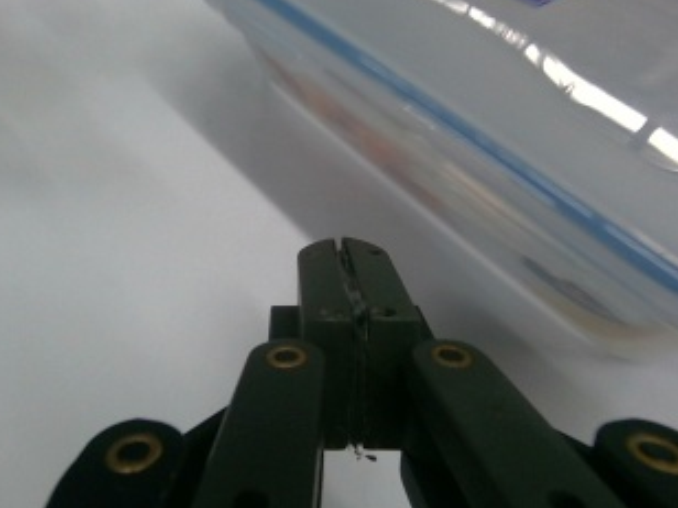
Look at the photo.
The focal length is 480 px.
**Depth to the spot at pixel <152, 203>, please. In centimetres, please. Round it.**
17 cm

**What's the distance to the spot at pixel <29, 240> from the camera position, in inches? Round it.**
6 in

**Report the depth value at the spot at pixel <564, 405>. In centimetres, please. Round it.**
14 cm

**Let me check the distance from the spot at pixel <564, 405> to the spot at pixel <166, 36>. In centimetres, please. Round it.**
21 cm

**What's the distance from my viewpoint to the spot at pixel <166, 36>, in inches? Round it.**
8 in

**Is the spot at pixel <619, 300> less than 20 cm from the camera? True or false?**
true

